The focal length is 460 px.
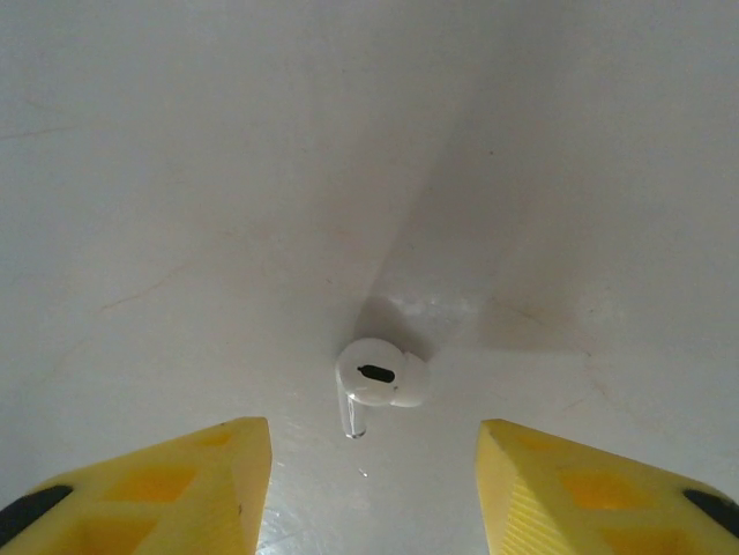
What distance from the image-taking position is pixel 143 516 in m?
0.06

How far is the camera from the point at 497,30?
7.5 centimetres

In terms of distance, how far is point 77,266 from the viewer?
12.0cm

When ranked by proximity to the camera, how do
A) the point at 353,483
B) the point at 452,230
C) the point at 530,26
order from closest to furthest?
the point at 530,26 → the point at 452,230 → the point at 353,483

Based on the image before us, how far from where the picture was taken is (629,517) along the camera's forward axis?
0.06 metres

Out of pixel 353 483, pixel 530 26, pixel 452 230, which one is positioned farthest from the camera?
pixel 353 483

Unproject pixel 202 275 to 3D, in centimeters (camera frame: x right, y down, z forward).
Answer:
(-4.1, 0.0, 11.3)

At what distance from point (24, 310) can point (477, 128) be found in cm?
13.7

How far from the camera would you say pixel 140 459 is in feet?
0.23

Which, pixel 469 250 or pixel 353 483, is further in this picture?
pixel 353 483

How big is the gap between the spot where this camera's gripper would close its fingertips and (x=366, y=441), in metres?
0.04

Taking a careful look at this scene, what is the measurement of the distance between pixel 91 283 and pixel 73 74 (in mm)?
54

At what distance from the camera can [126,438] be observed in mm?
155

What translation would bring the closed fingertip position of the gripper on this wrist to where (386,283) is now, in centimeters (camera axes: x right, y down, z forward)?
(0.3, -3.2, 0.9)

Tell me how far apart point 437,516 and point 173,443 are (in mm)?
95

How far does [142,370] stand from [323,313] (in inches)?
2.55

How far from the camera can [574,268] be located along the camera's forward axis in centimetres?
9.2

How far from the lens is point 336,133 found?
0.09 metres

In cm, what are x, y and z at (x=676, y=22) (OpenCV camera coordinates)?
(4.8, -3.9, 7.0)

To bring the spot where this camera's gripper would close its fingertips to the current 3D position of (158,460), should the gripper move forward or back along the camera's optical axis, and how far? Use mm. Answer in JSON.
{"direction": "back", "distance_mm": 23}

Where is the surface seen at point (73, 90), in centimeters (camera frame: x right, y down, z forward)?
(-6.3, -4.0, 9.6)

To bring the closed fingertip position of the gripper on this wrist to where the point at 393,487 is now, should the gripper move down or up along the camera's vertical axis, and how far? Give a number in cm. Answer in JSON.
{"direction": "down", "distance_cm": 3.0}

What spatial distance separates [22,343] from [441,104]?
146 mm

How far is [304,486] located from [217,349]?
5.7 cm

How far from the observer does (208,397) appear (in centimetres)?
13.5

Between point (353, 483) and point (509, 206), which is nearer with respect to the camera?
point (509, 206)
